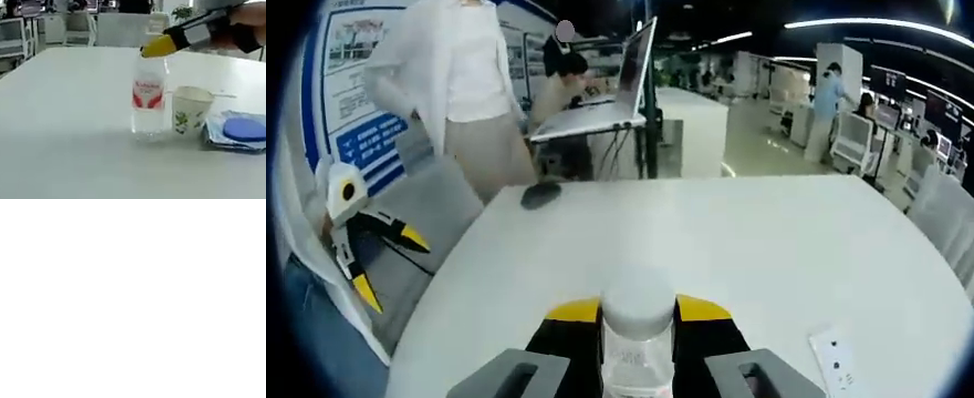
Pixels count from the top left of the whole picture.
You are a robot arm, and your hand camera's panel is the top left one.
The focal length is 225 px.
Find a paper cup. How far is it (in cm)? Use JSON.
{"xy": [191, 109], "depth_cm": 35.2}
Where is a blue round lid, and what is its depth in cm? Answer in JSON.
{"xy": [248, 129], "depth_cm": 40.8}
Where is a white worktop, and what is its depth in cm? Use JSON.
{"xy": [66, 163], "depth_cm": 32.0}
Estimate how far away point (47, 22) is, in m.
4.520
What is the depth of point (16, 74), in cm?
69.7
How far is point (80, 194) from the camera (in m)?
0.271
